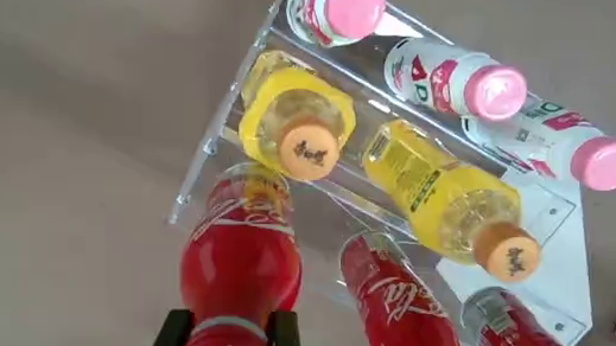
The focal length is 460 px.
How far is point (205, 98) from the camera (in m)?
0.518
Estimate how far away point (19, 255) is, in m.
0.582
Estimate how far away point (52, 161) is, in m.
0.541
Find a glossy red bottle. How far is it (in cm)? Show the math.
Pixel: (239, 269)
Opposite edges: (185, 303), (294, 304)
Size in pixels = √((294 - 185)² + (304 - 303)²) = 109 px
Actual size ≈ 3.9 cm
Depth = focal length · actual size / size in pixels = 460 · 3.9 / 109 = 16.5 cm
